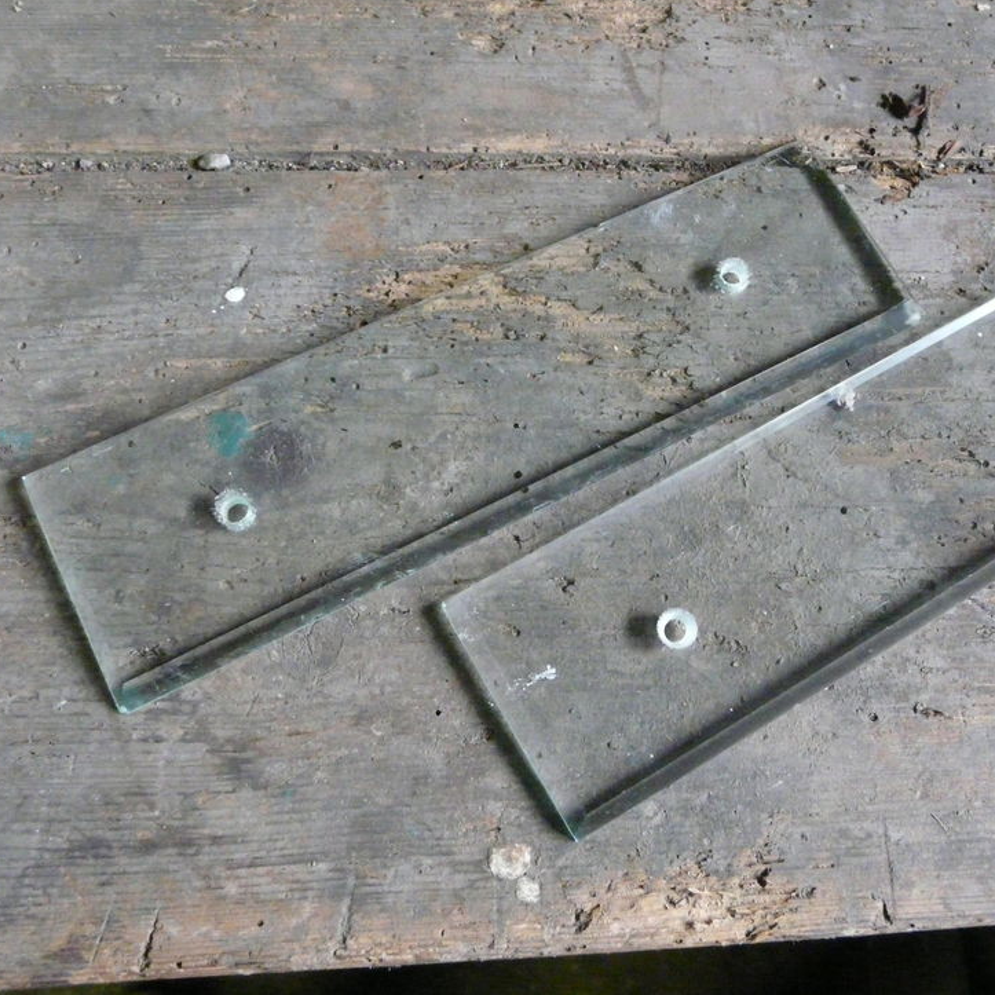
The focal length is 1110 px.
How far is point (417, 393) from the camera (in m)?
0.38
